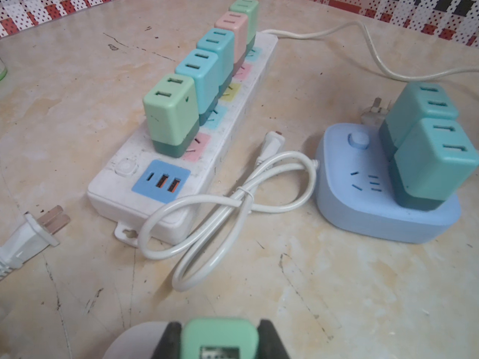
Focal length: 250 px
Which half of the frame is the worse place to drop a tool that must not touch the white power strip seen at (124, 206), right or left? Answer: Left
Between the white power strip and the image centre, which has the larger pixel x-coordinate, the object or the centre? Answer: The centre
